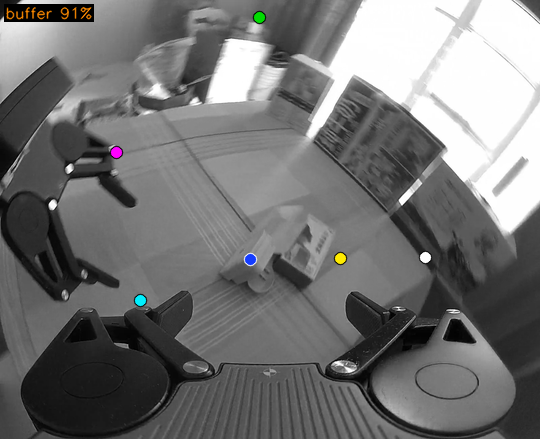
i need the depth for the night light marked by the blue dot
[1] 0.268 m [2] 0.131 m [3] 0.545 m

[1]

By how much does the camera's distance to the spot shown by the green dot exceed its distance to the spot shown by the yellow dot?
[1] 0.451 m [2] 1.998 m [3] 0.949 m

[3]

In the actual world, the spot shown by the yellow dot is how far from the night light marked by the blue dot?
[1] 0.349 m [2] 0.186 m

[2]

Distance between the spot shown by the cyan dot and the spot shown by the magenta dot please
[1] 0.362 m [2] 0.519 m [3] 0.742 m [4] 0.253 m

[4]

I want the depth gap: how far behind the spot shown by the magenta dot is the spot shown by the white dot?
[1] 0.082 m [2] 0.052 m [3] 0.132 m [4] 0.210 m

[3]

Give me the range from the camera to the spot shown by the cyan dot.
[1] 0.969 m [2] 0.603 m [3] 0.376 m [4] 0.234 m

[4]

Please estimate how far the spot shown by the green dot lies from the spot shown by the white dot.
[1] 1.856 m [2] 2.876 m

[1]

